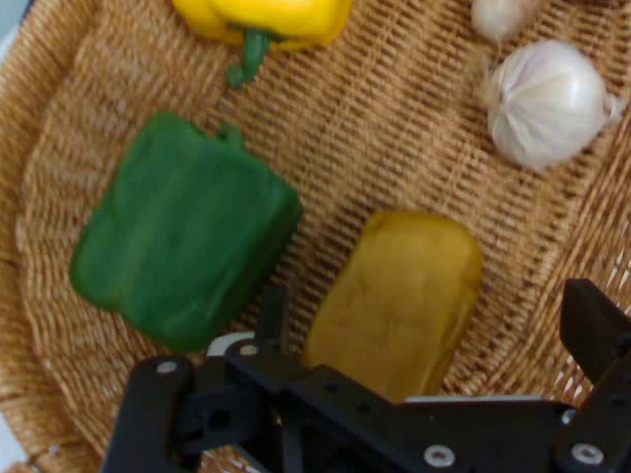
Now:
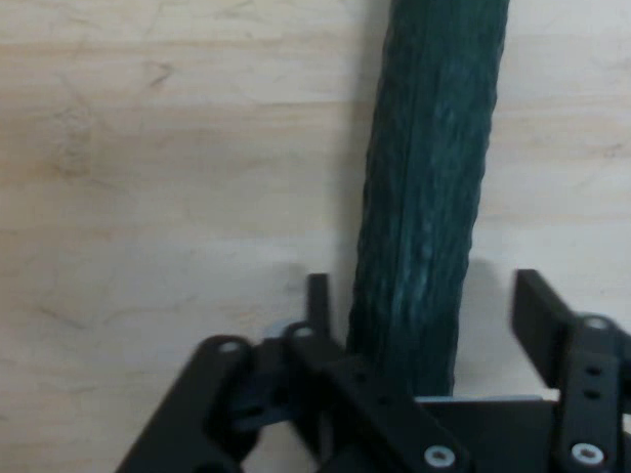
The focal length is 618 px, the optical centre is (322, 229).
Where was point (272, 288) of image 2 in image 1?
out of view
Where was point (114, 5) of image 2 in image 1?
out of view
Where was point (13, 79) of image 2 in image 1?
out of view
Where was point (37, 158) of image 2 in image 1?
out of view
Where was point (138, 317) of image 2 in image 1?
out of view
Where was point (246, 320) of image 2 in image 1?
out of view
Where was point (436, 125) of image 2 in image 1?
out of view
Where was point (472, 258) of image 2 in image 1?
out of view
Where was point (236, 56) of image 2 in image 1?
out of view
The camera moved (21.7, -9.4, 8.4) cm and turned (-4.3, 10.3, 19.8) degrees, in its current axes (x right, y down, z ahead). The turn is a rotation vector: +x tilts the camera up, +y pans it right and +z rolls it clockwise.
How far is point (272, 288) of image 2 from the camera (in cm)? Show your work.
Same point in image 1: out of view, so can't triangulate
Depth ~ 21.8 cm
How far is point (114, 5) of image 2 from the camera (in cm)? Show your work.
Same point in image 1: out of view, so can't triangulate
Depth ~ 22.7 cm
